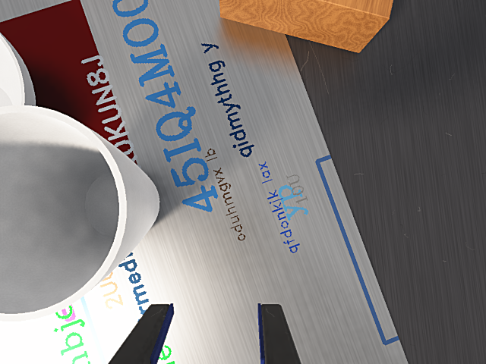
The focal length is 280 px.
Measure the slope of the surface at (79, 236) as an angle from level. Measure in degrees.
80 deg
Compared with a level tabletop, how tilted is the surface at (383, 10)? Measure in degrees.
0 deg
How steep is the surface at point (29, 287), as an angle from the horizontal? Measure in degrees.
84 deg
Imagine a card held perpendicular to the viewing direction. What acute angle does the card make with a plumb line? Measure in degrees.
86 deg
